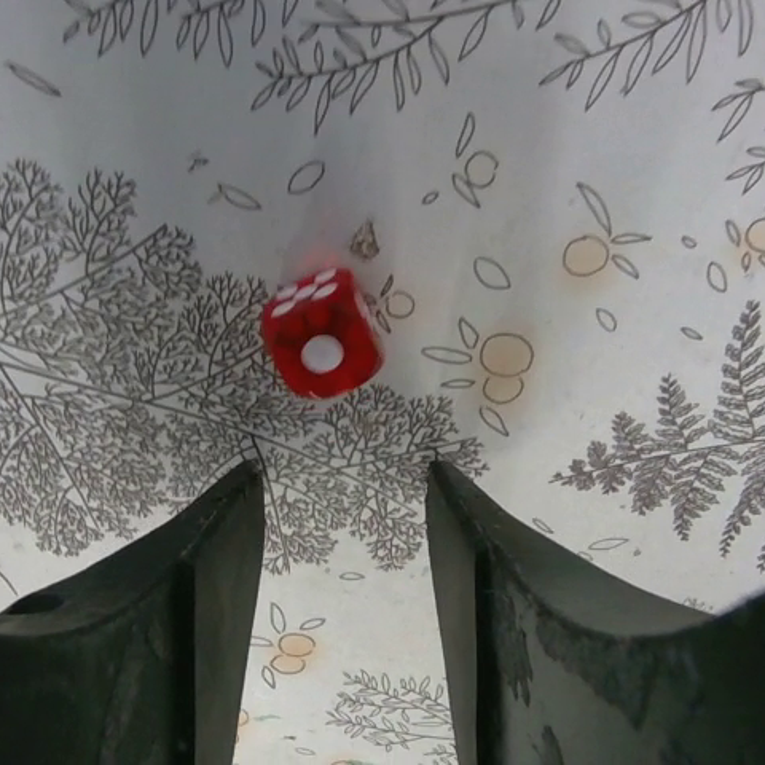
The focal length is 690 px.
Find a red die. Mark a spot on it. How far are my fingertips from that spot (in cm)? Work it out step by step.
Where the fingertips would meet: at (343, 475), depth ≈ 14.9 cm
Red die: at (321, 332), depth ≈ 11.6 cm
Ahead = object depth - fingertip depth = 11.6 - 14.9 = -3.3 cm
Right of the fingertips ≈ -0.4 cm
Down from the fingertips ≈ -2.8 cm
Total distance = √(ahead² + right² + down²) = √((-3.3)² + (-0.4)² + (-2.8)²) = 4.3 cm
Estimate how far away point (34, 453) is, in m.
0.15
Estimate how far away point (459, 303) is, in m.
0.13
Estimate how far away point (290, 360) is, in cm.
11.9
